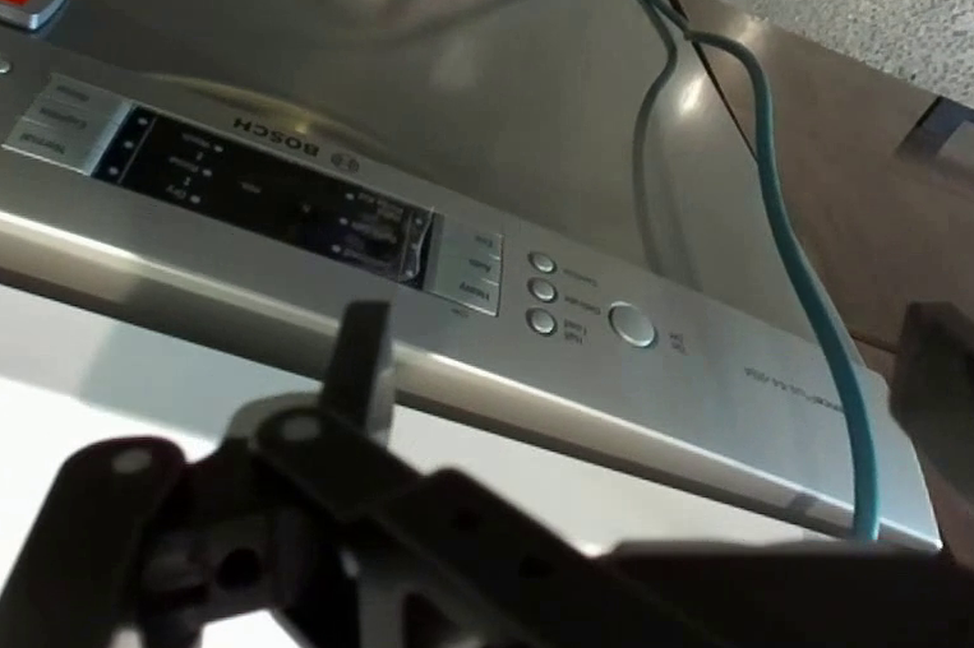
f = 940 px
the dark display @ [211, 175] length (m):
0.116
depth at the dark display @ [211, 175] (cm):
34.0
